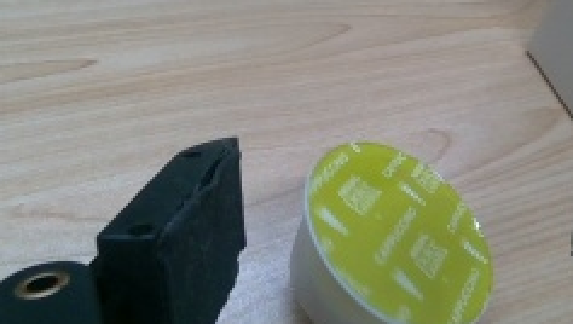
sensor-to-wooden table at (146,10) distance: 21.5cm
distance from camera to the spot at (22,257): 15.6cm
deeper of the spot at (3,175) and the spot at (184,3): the spot at (184,3)
the spot at (177,97) camera distance: 19.0cm
the spot at (267,139) depth estimate: 18.2cm
the spot at (267,139) distance from the wooden table at (146,10): 7.9cm
